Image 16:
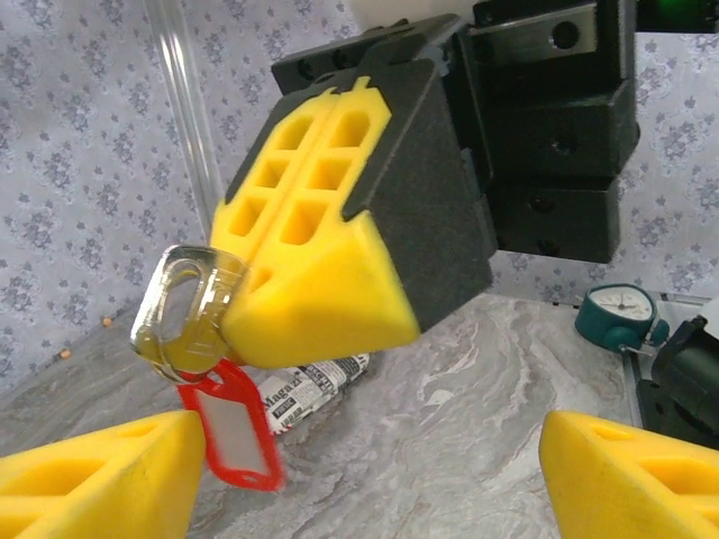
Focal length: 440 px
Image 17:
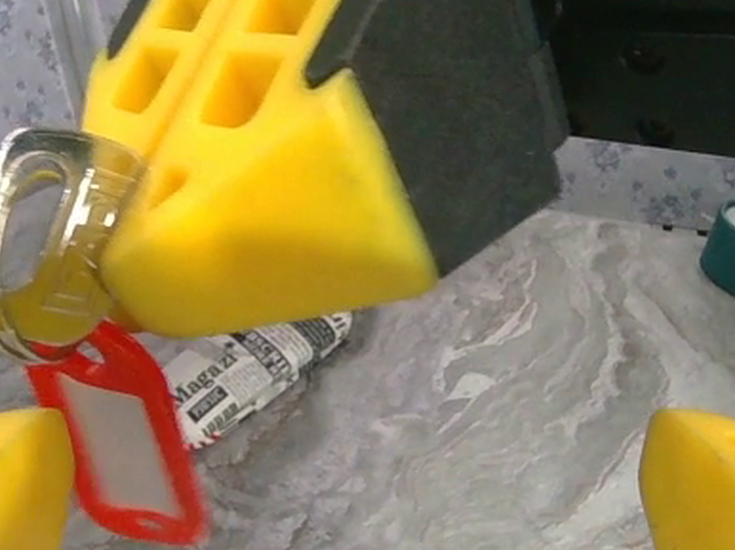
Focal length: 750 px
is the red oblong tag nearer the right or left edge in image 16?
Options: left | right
left
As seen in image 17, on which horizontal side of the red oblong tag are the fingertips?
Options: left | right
right
